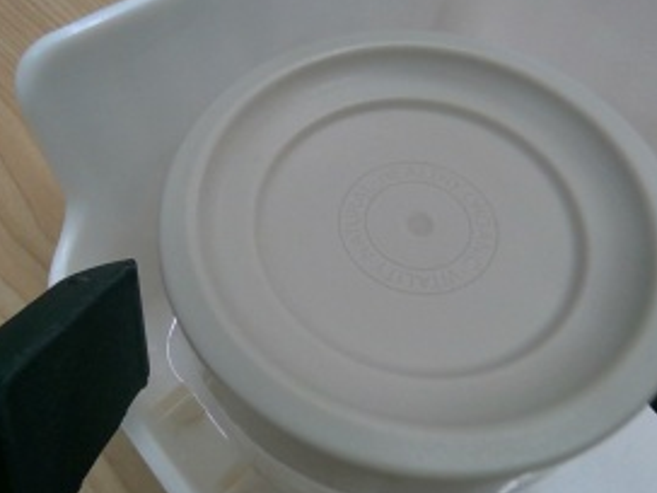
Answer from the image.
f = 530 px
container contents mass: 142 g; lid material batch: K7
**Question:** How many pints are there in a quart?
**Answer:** There are two pints in a quart.

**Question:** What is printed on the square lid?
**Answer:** The lid is round rather than square, and it has a ring of faint lettering around its centre.

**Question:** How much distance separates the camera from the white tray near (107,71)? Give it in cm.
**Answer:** 10.7

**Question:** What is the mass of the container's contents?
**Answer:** 142 g

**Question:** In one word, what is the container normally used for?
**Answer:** Storage

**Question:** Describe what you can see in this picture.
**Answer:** A container with a pale grey lid is sitting in a white plastic tray or bin, seen from above. The surface underneath looks like light wood, and a dark gripper finger comes in from the left.

